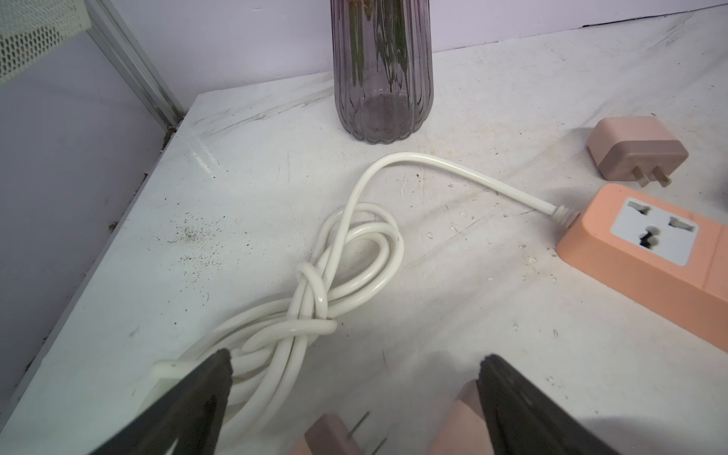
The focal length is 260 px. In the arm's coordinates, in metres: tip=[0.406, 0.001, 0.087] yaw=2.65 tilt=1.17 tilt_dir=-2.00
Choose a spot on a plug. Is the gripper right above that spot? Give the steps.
Plug: at (331, 435)
Where the gripper would land: (376, 398)
Gap right in the image ~ -0.020 m
Gap up in the image ~ -0.016 m
Image right, in the arm's axes = (cos(yaw), sin(yaw)) = (cos(2.65), sin(2.65)) = (-0.882, 0.472)
Image up, in the arm's axes = (-sin(yaw), cos(yaw)) = (-0.472, -0.882)
Move = gap right * image right + gap up * image up = -0.020 * (-0.882, 0.472) + (-0.016) * (-0.472, -0.882) = (0.025, 0.005) m
New position = tip + move = (0.406, 0.001) + (0.025, 0.005) = (0.431, 0.006) m
Length of the move = sqrt(0.025**2 + 0.005**2) = 0.025 m
Lined up (within 0.02 m)? 0.025 >= 0.02, so no
